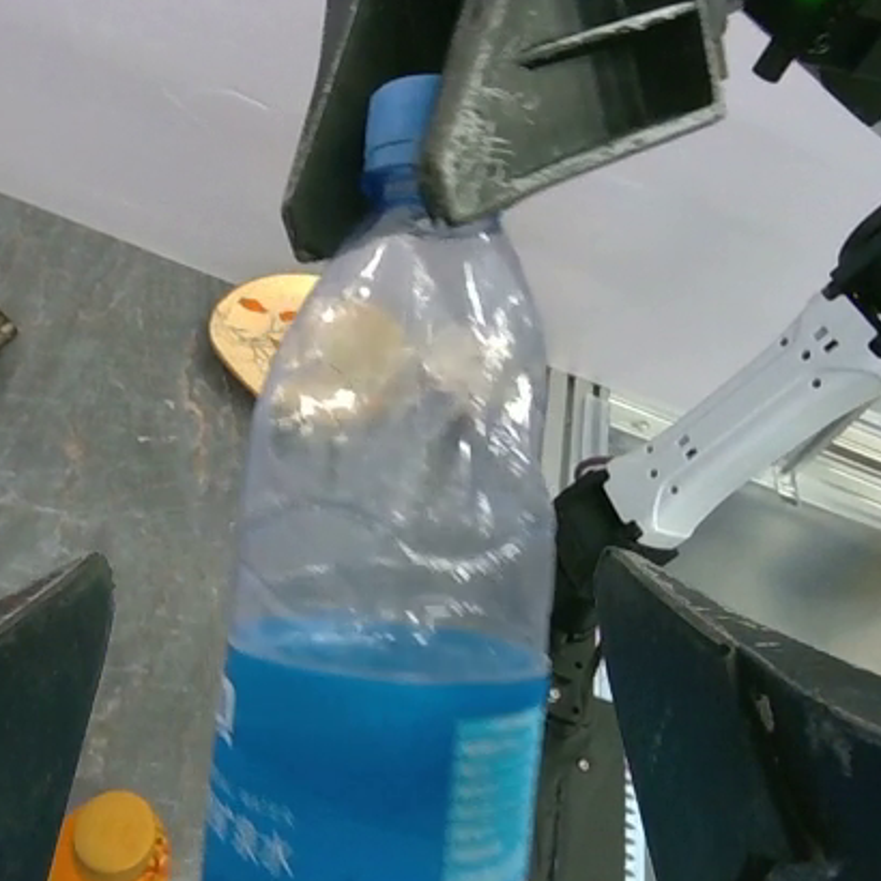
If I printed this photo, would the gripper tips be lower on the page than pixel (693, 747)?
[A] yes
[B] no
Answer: B
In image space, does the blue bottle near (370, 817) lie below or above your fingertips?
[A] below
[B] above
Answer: A
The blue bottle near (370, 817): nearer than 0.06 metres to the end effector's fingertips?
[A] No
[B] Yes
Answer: B
